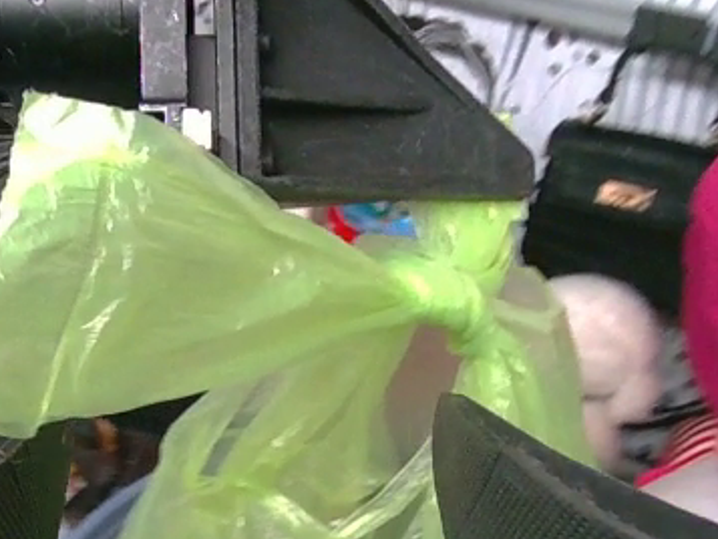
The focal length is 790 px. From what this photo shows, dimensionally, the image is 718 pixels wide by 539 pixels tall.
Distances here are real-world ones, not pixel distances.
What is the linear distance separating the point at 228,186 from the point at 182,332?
0.03m

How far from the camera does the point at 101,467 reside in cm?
65.7

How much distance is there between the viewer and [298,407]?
20.3 cm

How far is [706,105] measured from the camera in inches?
28.17

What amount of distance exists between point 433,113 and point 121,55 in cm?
8.3

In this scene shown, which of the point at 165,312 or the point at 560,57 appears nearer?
the point at 165,312

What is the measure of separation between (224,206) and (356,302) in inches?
1.62

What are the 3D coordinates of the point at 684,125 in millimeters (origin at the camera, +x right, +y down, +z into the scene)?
(282, -125, 734)

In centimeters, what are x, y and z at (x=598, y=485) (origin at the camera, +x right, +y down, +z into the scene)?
(2.9, 2.6, 9.8)

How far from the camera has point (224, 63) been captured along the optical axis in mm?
186

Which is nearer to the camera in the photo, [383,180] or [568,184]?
[383,180]

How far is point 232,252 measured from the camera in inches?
5.72

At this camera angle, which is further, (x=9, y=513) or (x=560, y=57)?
(x=560, y=57)

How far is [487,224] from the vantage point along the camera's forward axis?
0.22 metres

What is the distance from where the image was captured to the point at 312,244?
158 mm

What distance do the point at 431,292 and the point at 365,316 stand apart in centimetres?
2.0

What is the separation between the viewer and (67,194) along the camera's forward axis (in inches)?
4.89

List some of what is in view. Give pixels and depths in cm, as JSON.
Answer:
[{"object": "knot", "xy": [449, 294], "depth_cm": 18.7}]
